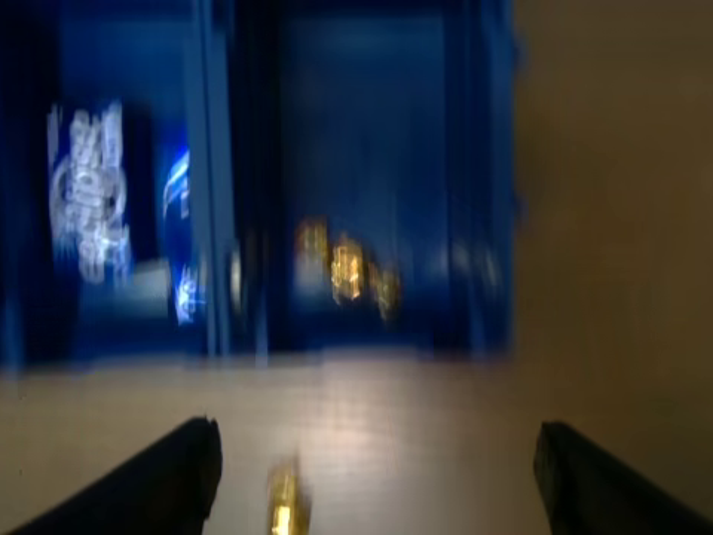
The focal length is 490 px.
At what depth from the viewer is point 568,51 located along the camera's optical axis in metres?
0.24

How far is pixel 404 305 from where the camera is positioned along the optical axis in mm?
240

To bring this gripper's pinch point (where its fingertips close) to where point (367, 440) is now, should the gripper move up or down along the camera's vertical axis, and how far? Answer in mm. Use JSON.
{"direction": "down", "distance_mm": 58}

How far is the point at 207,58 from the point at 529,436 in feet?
0.74

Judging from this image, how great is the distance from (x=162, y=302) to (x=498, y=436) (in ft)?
0.59

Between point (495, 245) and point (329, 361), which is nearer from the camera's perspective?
point (495, 245)

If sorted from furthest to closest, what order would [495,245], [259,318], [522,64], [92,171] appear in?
[522,64] > [92,171] > [259,318] > [495,245]

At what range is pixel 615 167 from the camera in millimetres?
242

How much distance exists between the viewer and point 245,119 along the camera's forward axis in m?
0.18

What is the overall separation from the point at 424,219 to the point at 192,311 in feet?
0.39

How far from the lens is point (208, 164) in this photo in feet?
0.53

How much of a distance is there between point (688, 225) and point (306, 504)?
0.25 metres

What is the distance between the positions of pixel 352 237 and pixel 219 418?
115 millimetres

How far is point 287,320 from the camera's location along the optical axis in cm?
22.8

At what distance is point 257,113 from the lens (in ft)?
0.65

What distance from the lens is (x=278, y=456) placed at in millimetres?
251

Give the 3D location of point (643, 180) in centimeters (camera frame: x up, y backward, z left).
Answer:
(4.5, -24.2, -14.8)

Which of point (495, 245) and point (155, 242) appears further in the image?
point (155, 242)

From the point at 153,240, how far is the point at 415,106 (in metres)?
0.14

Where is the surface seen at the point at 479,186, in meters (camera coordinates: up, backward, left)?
(0.030, -0.178, -0.045)

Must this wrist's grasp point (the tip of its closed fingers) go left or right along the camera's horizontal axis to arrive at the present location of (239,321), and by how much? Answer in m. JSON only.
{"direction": "left", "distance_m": 0.046}

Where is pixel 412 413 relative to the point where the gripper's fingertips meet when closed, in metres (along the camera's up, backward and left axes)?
(-0.044, -0.150, -0.023)

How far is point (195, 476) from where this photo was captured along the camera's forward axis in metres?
0.09

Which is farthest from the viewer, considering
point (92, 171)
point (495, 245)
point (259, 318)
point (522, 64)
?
point (522, 64)

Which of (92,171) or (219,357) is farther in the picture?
(92,171)

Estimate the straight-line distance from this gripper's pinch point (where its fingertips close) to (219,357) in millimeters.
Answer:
86

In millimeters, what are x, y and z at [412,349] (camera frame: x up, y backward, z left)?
(-36, -213, -25)
